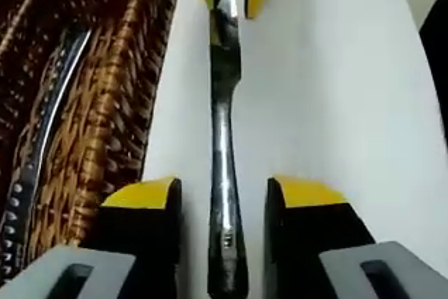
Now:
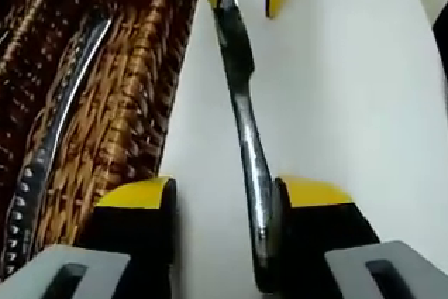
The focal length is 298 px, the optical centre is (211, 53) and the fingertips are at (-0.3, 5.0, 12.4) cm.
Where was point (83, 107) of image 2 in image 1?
[65, 123]
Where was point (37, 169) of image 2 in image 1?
[26, 185]
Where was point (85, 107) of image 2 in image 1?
[67, 123]
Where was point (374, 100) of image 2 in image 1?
[360, 103]
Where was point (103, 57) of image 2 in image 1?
[83, 70]
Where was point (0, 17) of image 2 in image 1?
out of view
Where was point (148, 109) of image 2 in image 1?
[125, 124]
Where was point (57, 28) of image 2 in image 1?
[37, 45]
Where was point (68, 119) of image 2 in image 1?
[51, 134]
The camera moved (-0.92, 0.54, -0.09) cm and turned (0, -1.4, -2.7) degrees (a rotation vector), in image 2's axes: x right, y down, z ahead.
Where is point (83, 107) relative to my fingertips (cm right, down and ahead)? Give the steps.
In image 1: (65, 123)
Lens distortion: too large to triangulate
Depth ≈ 16.4 cm
Right of the camera ≈ -7.6 cm
Down from the camera ≈ 3.3 cm
Offset = (right, down, depth) − fingertips = (-7.6, 3.3, 16.4) − (-0.3, 5.0, 12.4) = (-7.3, -1.7, 4.0) cm
Between the fingers? no
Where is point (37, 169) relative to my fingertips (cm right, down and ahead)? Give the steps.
In image 1: (26, 185)
Lens distortion: too large to triangulate
Depth ≈ 14.0 cm
Right of the camera ≈ -10.0 cm
Down from the camera ≈ 6.7 cm
Offset = (right, down, depth) − fingertips = (-10.0, 6.7, 14.0) − (-0.3, 5.0, 12.4) = (-9.7, 1.7, 1.6) cm
Between the fingers? no
